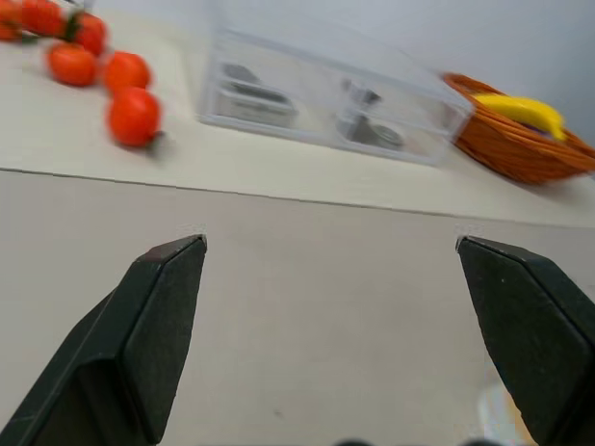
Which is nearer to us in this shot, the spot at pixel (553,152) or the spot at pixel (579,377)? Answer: The spot at pixel (579,377) is nearer.
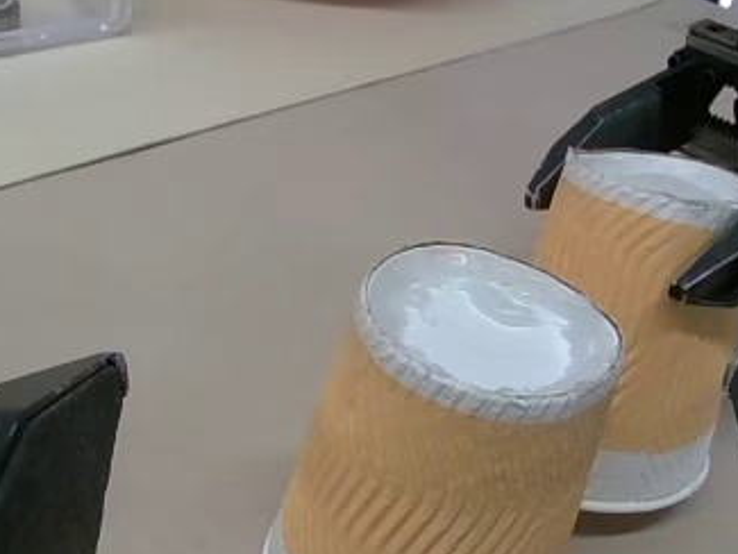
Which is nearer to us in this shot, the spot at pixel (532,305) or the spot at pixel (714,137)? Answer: The spot at pixel (532,305) is nearer.
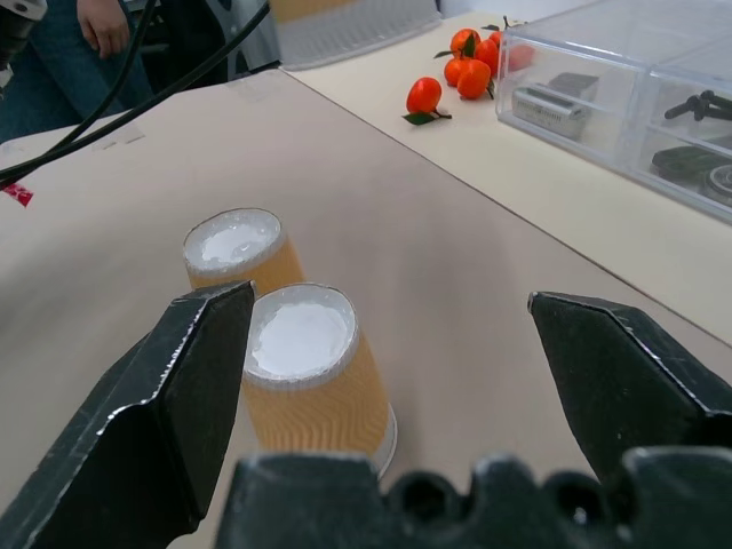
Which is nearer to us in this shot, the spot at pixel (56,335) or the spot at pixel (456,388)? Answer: The spot at pixel (456,388) is nearer.
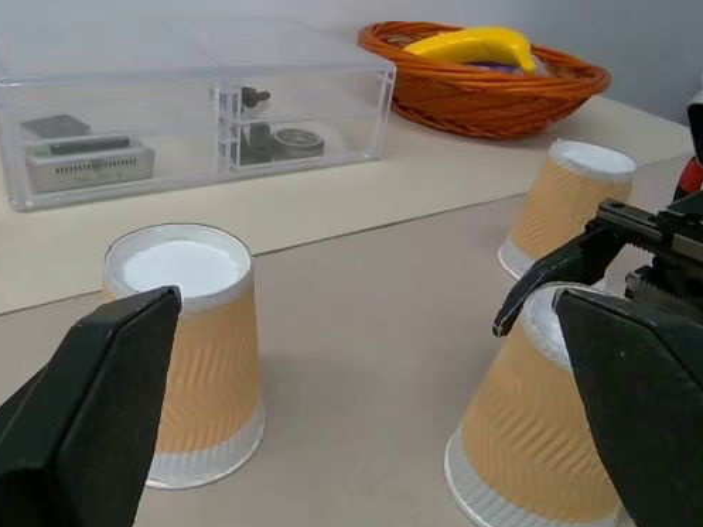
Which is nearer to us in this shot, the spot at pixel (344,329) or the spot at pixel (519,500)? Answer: The spot at pixel (519,500) is nearer.
